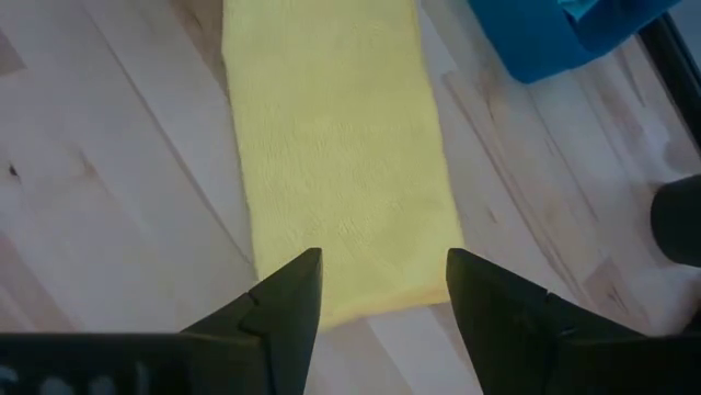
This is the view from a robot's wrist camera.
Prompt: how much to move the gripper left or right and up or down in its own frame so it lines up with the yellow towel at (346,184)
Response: 15 mm to the left, then 22 mm down.

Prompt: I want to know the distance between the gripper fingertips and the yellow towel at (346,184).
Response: 142 mm.

